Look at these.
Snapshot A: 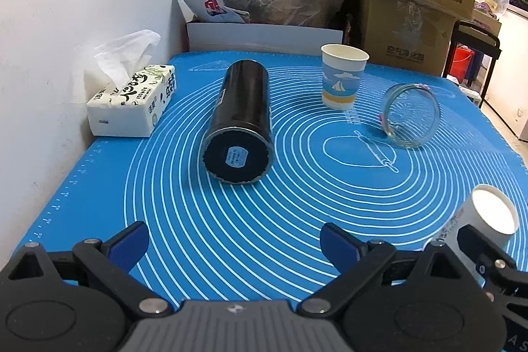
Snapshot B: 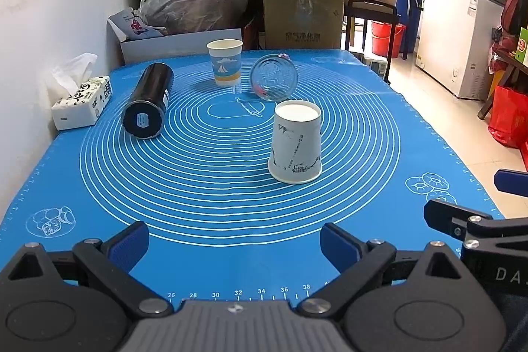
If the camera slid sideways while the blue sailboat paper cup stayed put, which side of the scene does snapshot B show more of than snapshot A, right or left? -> right
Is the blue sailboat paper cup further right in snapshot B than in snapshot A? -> no
